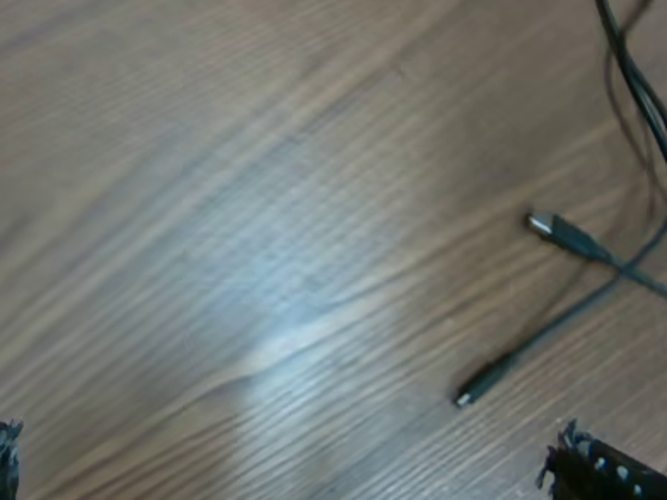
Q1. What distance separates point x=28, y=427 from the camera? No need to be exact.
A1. Around 244 mm

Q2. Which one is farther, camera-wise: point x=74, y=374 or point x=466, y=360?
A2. Point x=466, y=360

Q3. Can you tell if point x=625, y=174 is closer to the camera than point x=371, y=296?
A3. No

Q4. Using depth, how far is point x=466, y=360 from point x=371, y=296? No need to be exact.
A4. Around 60 mm

